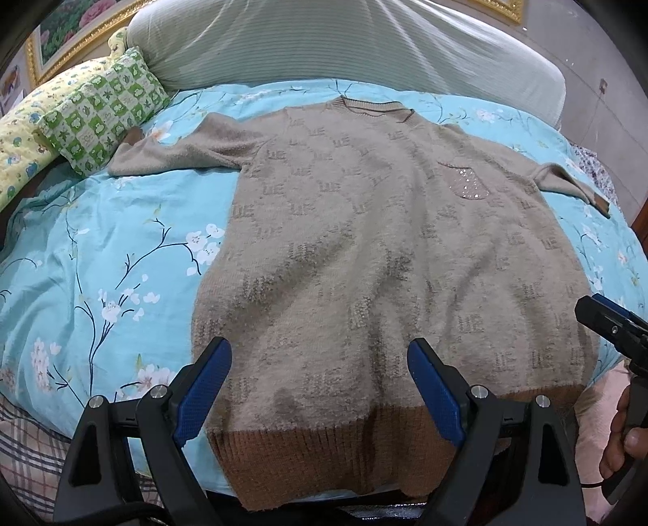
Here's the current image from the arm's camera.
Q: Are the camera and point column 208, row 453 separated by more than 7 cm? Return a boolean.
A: True
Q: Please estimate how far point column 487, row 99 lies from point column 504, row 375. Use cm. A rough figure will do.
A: My estimate is 86 cm.
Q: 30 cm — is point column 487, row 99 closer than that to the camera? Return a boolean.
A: False
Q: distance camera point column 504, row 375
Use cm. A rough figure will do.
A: Estimated at 14 cm.
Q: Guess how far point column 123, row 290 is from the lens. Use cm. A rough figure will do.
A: About 19 cm.
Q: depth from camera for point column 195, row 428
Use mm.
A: The camera is 66 mm from point column 195, row 428.
